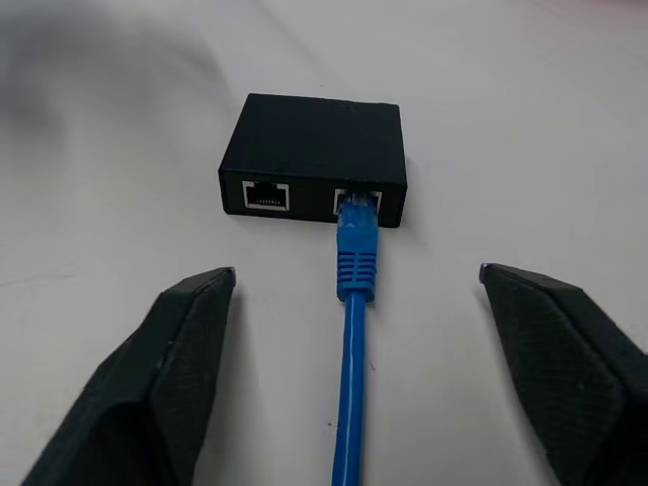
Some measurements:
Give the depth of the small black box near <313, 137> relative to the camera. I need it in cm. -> 12.8 centimeters
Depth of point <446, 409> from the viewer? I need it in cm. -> 9.1 centimeters
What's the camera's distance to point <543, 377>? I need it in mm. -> 73 millimeters
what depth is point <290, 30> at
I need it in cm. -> 22.1 centimeters
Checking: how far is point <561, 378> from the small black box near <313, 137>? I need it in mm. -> 94 millimeters
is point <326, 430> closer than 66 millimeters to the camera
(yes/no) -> no
